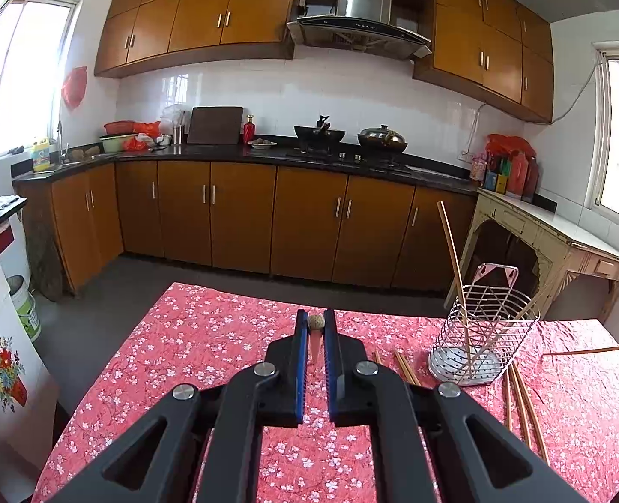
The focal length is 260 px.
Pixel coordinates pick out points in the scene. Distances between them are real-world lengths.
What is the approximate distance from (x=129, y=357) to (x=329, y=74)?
76.48 inches

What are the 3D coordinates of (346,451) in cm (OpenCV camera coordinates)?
(3.8, 21.5, 22.3)

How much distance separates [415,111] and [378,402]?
204.5 centimetres

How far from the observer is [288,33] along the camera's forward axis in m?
1.226

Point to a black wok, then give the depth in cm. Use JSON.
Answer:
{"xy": [320, 133], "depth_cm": 138.4}

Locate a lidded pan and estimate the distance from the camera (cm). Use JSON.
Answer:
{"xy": [382, 138], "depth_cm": 140.9}

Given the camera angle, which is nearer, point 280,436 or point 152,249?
point 280,436

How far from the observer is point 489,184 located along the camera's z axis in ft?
5.323

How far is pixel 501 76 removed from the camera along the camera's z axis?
3.682 ft

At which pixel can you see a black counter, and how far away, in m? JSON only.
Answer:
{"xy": [215, 155], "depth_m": 1.354}

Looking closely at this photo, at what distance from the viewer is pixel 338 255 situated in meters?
1.537

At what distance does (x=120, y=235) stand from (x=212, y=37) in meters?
1.487

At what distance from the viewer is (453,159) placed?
1755mm

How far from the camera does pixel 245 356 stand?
1.107 ft

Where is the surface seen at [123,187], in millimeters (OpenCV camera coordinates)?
(-1249, -422, 1411)

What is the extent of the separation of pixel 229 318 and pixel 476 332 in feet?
1.495

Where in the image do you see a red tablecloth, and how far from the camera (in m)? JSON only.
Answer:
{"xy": [198, 341], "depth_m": 0.342}

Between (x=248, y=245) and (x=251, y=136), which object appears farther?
(x=251, y=136)

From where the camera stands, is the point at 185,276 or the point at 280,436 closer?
the point at 280,436

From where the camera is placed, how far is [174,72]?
1572mm

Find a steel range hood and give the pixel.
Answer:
(360, 20)

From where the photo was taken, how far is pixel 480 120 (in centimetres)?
159.2
